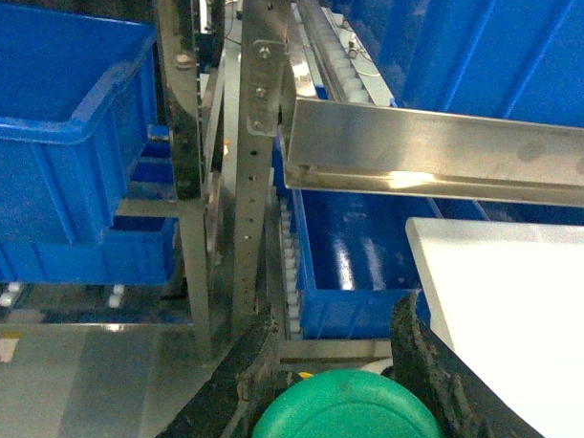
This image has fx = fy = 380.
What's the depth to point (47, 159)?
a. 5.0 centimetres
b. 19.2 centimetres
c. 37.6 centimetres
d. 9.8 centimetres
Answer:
c. 37.6 centimetres
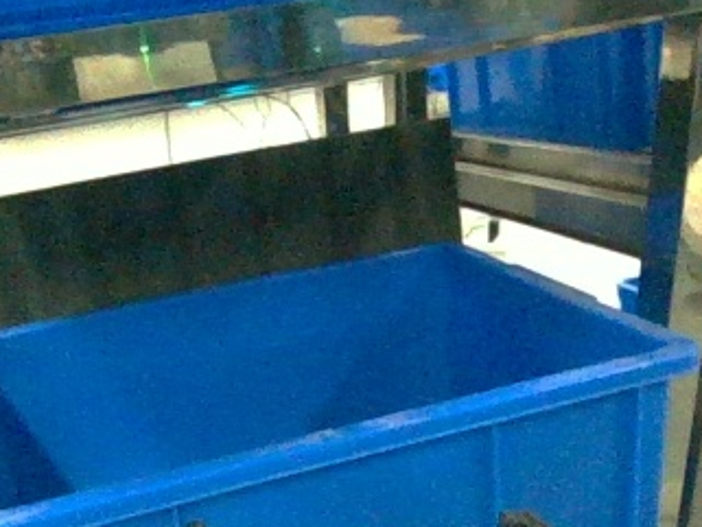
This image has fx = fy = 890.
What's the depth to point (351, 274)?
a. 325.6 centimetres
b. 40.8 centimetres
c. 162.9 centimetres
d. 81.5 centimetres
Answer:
d. 81.5 centimetres
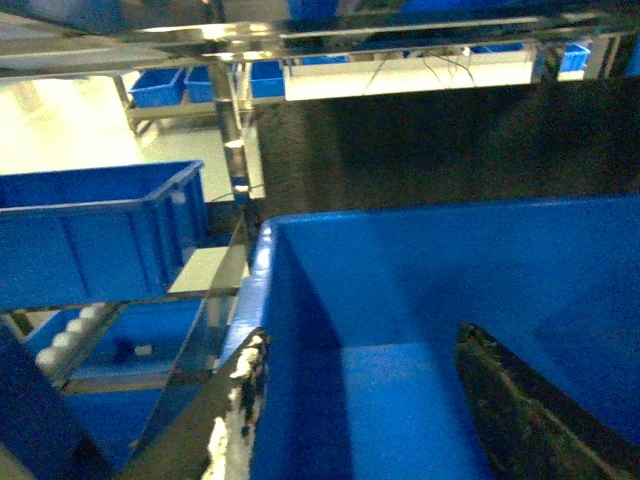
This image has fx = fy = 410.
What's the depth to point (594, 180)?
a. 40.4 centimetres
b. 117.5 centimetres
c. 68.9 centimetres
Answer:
a. 40.4 centimetres
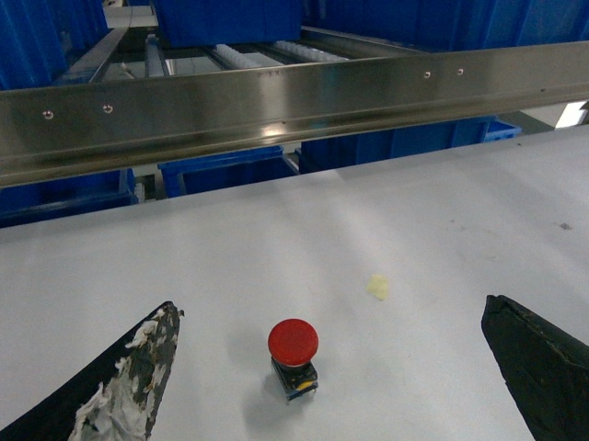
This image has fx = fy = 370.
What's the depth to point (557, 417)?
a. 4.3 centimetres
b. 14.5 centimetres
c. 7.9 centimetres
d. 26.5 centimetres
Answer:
c. 7.9 centimetres
